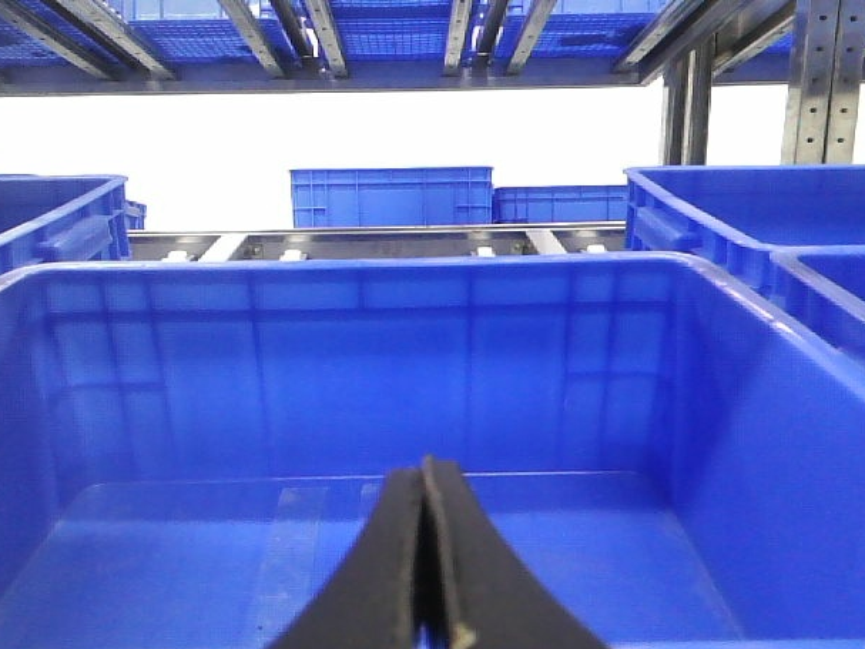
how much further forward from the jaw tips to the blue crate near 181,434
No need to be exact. About 13 in.
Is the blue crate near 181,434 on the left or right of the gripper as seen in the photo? Left.
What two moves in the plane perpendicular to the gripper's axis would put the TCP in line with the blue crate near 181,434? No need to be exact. 6 in left and 7 in down.
